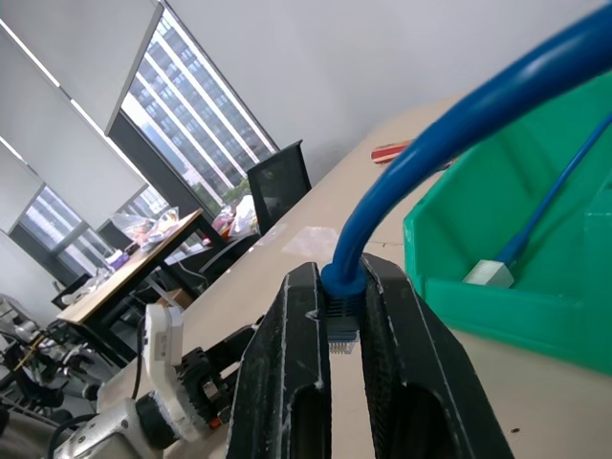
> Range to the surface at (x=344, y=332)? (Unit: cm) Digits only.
8.9
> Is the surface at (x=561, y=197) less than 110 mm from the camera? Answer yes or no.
no
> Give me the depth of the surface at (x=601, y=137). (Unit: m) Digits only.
0.255
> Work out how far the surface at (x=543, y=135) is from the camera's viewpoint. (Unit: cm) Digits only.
26.9
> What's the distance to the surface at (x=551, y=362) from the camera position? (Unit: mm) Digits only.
190
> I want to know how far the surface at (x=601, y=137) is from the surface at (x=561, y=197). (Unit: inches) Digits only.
1.8
